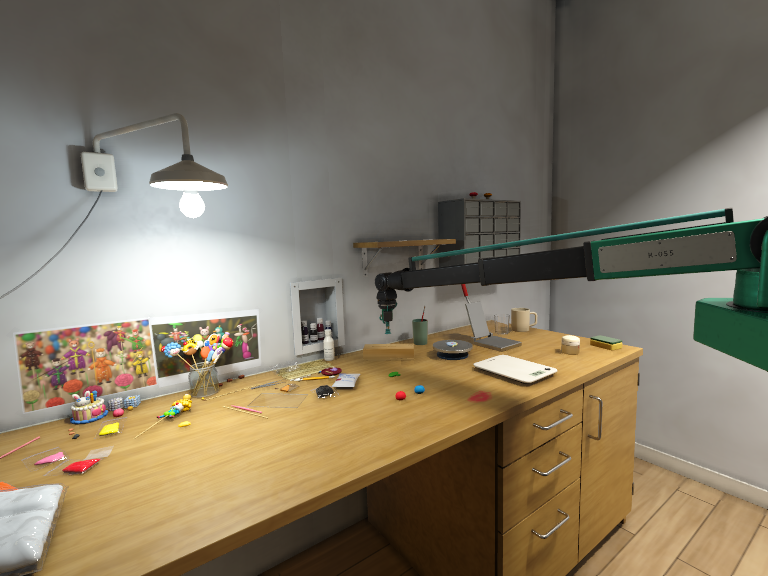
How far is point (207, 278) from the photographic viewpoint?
1.216 metres

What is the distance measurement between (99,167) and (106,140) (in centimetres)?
9.8

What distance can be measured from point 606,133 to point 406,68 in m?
1.150

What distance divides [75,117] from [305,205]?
0.665 metres

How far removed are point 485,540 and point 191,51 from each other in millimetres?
1663

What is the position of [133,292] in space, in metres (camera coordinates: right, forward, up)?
(-0.722, 1.105, -0.013)

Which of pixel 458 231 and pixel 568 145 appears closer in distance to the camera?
pixel 458 231

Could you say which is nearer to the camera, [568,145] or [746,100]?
[746,100]

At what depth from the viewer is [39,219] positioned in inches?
38.38

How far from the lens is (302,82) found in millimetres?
1342

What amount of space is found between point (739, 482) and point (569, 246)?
132.0cm

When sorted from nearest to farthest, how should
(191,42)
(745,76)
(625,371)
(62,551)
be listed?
(62,551), (191,42), (625,371), (745,76)

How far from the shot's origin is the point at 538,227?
223.0 centimetres

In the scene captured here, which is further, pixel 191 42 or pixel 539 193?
pixel 539 193

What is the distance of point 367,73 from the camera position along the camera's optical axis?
1489 mm

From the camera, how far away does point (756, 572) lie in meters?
1.338

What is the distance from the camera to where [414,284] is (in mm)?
1283

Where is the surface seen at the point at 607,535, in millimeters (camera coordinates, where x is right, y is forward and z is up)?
(889, 1523, -984)

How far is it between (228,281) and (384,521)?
3.685 ft

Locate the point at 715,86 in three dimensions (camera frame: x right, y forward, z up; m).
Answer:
(1.415, 1.635, 0.860)

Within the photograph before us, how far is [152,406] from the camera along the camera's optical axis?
109.4 centimetres

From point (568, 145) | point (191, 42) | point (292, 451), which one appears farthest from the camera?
point (568, 145)

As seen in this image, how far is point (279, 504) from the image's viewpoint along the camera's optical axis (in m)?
0.666
